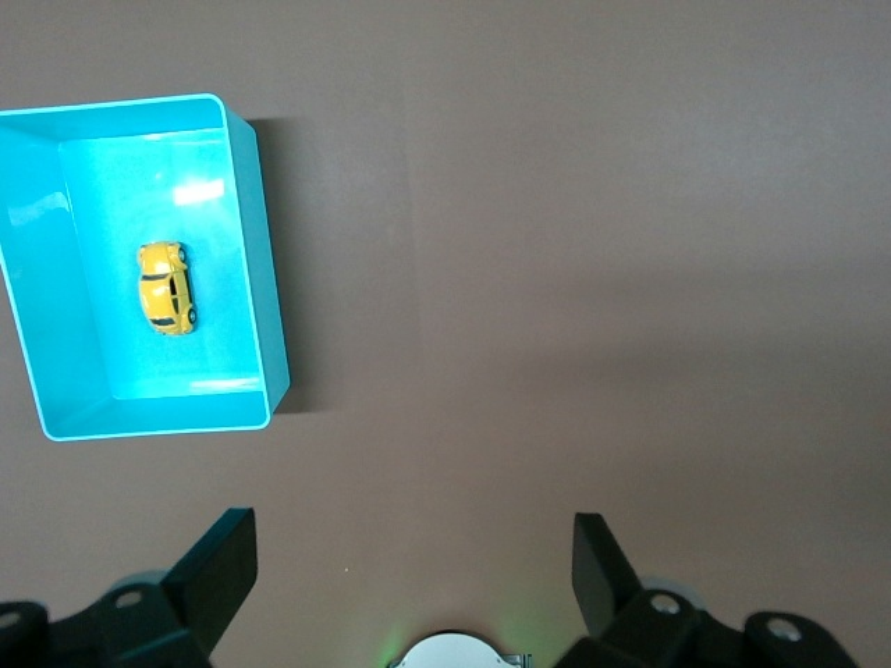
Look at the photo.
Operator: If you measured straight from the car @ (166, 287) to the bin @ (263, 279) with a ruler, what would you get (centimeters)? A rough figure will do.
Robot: ~11 cm.
